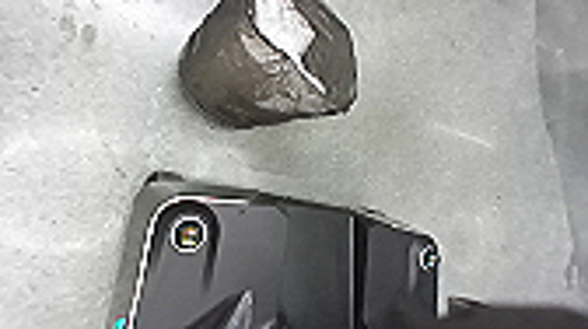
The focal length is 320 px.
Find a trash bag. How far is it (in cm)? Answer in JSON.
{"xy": [232, 82], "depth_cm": 59.1}
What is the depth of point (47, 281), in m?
0.65
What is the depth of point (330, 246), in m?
0.67
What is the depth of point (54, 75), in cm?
65.4
